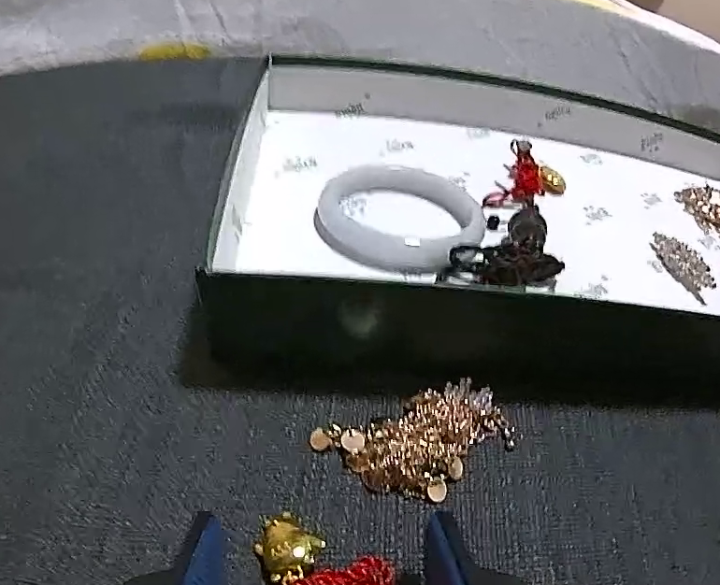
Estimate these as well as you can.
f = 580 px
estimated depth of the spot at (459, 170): 0.29 m.
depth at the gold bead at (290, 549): 0.12 m.
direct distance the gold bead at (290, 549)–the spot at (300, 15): 0.49 m.
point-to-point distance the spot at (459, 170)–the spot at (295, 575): 0.22 m.
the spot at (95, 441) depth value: 0.14 m.
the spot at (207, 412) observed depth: 0.16 m.
